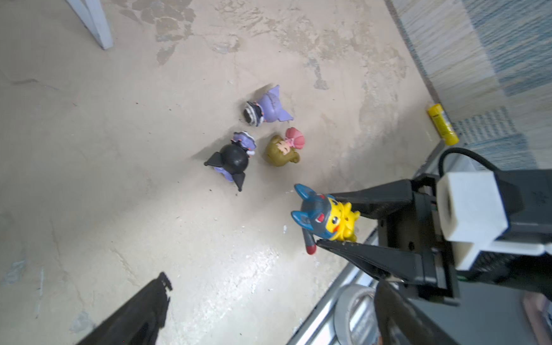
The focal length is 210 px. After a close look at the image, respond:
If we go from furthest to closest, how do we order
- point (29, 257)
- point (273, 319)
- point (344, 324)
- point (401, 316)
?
point (344, 324), point (273, 319), point (29, 257), point (401, 316)

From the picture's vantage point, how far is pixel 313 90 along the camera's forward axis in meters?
0.362

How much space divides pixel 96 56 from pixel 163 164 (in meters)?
0.131

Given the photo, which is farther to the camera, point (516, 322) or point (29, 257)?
point (516, 322)

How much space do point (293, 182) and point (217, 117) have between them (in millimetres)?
137

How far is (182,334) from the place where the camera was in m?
0.225

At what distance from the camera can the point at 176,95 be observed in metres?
0.260

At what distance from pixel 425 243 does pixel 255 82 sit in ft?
0.894

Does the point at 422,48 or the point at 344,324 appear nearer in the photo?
the point at 344,324

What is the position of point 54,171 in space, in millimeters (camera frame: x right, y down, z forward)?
(-213, -1, 198)

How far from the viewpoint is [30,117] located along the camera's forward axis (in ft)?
0.645

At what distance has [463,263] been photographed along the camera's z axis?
0.513 feet

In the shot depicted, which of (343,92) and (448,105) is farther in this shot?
(448,105)

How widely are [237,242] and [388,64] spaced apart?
1.565 ft

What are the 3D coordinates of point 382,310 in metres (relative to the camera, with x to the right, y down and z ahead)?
(0.045, 0.054, 0.090)

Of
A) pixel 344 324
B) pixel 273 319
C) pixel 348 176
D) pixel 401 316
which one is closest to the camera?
pixel 401 316

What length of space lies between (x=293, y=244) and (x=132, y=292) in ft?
0.628

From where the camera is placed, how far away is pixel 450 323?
424 mm

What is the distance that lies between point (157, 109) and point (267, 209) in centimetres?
17.9

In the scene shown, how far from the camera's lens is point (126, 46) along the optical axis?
0.798 ft

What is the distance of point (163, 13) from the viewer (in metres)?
0.269

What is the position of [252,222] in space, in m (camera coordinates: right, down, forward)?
(-0.032, 0.061, 0.279)

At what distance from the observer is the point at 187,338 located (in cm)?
22.7
